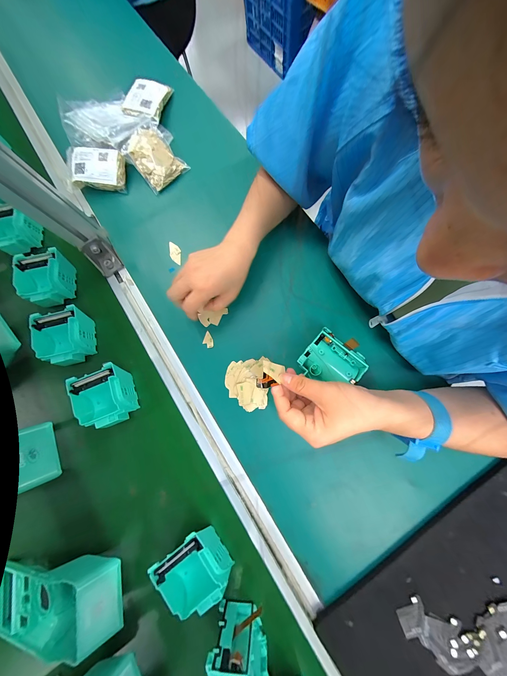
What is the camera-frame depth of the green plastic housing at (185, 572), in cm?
27.8
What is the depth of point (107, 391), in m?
0.307
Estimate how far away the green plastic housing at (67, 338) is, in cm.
35.2
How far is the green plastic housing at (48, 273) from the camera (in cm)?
37.1
